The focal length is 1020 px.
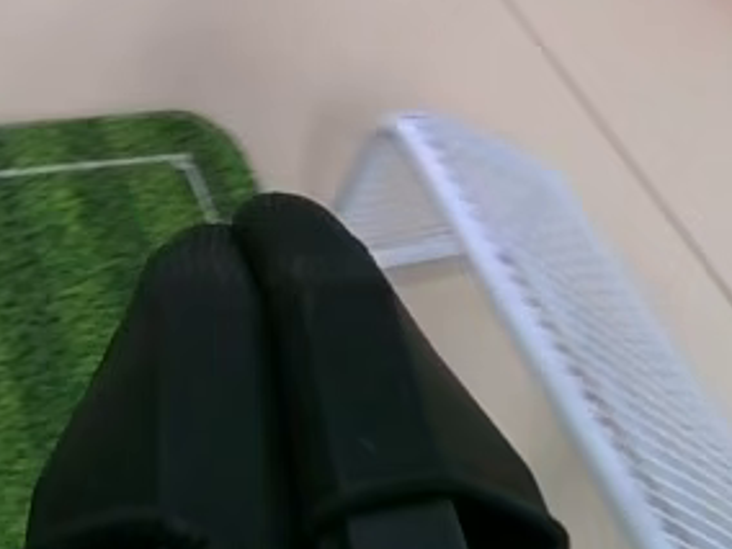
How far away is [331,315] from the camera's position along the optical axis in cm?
7.1

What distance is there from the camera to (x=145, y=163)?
0.737ft

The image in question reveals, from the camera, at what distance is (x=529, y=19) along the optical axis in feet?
1.08

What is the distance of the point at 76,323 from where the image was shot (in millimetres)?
196

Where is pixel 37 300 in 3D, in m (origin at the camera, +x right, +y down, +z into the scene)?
(-0.064, 0.005, 0.195)

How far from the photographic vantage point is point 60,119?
23.1cm

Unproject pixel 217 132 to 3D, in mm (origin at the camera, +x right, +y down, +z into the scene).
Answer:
(-35, -33, 238)

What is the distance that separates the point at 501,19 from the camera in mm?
324

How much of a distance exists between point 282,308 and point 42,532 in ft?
0.07

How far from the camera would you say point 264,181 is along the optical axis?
0.24m

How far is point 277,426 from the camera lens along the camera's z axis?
0.07m

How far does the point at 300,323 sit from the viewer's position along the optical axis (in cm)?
7.0

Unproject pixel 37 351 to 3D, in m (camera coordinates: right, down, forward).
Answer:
(-0.062, 0.015, 0.189)
